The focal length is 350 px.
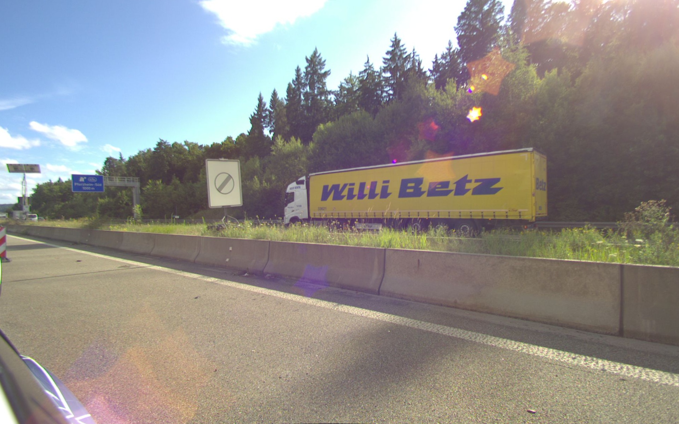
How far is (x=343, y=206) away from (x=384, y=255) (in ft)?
50.1

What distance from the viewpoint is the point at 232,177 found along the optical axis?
12470 millimetres

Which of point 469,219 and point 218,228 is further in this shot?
point 218,228

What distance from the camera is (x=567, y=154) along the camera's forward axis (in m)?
14.1

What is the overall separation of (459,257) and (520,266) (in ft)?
2.92

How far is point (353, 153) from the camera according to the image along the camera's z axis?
3372 cm

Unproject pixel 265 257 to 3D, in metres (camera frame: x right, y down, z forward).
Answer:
(-1.77, 1.16, 9.02)

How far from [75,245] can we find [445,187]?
67.6ft

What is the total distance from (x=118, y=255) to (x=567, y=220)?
19088 millimetres

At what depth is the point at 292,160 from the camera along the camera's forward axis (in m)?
41.3

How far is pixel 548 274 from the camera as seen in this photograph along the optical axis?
4834mm

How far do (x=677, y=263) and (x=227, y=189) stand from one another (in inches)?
446

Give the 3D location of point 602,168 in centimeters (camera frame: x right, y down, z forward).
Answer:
(1672, -256, 2202)

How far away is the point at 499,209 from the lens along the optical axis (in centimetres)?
1586

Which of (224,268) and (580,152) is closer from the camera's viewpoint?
(224,268)

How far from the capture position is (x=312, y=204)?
78.1 feet

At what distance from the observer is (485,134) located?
2581 centimetres

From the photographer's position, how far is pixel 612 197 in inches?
820

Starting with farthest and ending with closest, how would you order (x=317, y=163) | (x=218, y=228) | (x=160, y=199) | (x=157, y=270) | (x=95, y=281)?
(x=160, y=199)
(x=218, y=228)
(x=317, y=163)
(x=157, y=270)
(x=95, y=281)

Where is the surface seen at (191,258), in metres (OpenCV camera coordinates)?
(-4.58, 1.50, 11.33)

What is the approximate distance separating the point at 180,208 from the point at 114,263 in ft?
172

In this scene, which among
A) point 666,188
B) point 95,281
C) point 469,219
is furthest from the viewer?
point 666,188
